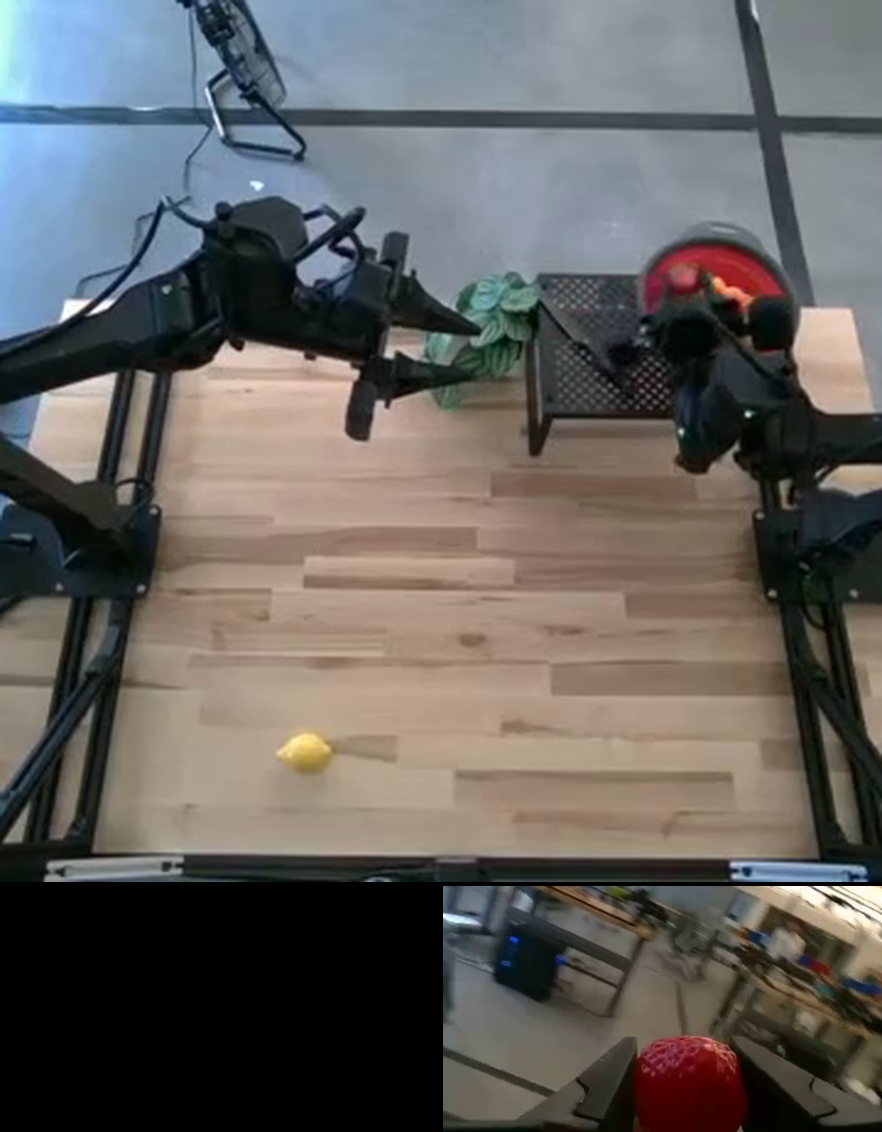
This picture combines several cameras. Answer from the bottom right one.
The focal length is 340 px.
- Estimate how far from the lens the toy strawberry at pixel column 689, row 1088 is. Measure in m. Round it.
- 0.08 m
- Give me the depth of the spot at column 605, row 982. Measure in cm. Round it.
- 354 cm
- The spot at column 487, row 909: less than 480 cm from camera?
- yes
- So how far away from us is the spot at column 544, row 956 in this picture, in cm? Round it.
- 282 cm
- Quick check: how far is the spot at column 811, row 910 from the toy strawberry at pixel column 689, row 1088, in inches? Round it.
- 196 in
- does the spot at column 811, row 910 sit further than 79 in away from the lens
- yes
